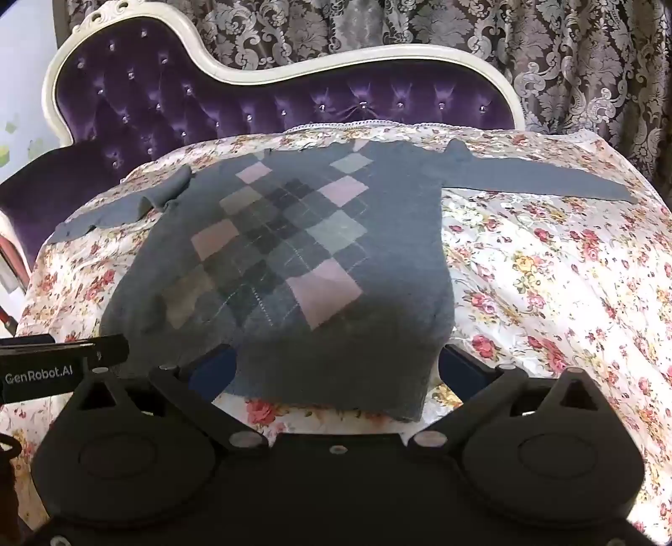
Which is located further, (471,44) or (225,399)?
(471,44)

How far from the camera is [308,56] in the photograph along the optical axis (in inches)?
24.90

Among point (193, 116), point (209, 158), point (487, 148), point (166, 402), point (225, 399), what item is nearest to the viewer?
point (166, 402)

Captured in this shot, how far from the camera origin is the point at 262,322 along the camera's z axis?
24.3 centimetres

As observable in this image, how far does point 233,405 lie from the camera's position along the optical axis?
19.6 cm

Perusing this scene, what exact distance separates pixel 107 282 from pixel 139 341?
0.135 metres

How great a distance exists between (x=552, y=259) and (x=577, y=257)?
4.1cm

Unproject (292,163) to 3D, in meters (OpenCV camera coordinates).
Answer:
(-0.080, -0.188, 0.500)

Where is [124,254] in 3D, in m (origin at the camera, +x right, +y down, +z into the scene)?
(-0.296, -0.030, 0.358)

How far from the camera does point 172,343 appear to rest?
239 mm

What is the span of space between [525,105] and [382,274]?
695mm

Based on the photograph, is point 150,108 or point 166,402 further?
point 150,108

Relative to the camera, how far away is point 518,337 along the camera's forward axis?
0.746 feet

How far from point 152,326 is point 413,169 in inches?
15.49

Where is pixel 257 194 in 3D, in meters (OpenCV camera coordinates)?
(-0.117, -0.116, 0.427)

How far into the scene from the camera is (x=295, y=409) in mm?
193

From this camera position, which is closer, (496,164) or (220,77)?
(496,164)

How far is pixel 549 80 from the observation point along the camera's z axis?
528 millimetres

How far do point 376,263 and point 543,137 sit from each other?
603 millimetres

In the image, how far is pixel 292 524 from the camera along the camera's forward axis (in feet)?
0.119

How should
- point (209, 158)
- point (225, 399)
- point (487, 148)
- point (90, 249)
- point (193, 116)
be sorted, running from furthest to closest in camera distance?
point (193, 116) > point (209, 158) > point (487, 148) > point (90, 249) > point (225, 399)

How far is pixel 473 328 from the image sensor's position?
23.6cm

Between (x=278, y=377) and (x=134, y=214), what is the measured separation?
0.419 meters
